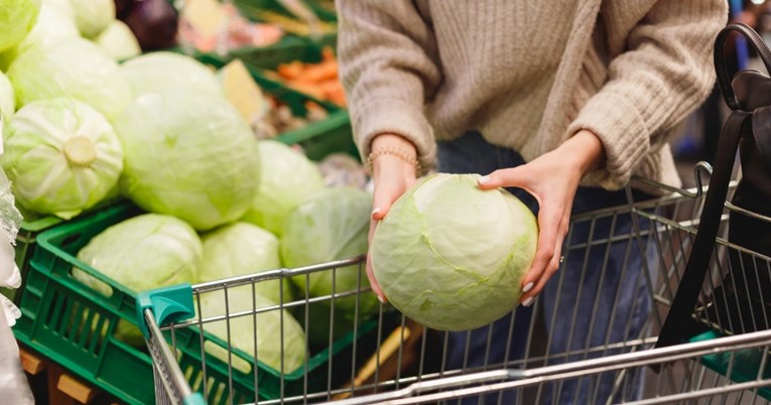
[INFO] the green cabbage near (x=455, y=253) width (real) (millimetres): 164
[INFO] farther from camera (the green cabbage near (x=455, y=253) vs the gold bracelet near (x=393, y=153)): gold bracelet
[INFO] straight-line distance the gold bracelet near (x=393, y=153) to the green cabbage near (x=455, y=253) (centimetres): 23
